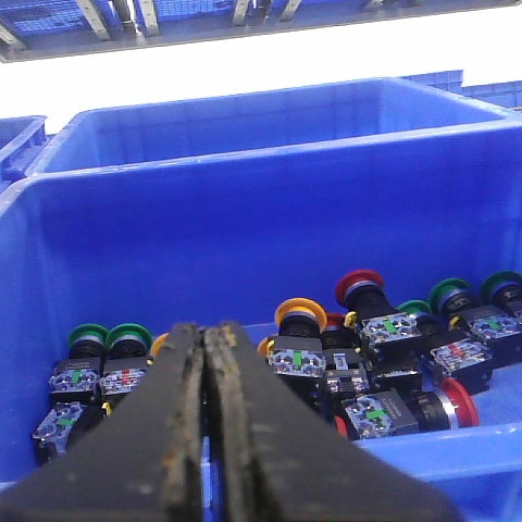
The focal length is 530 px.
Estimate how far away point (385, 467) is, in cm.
6.3
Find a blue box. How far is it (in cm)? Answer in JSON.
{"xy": [367, 108], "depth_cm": 73.4}
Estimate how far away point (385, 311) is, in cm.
38.5
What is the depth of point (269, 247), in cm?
45.0
